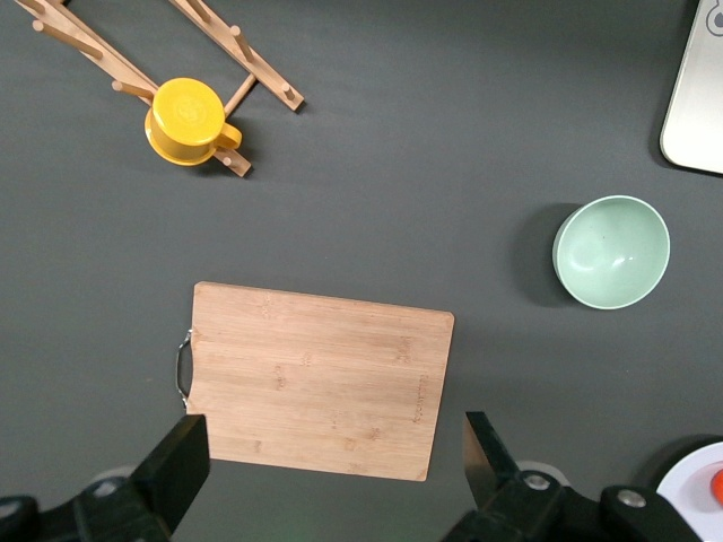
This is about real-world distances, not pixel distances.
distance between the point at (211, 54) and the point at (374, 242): 0.298 m
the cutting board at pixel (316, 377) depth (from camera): 0.572 m
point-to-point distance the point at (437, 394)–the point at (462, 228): 0.220 m
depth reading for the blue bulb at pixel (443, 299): no blue bulb visible
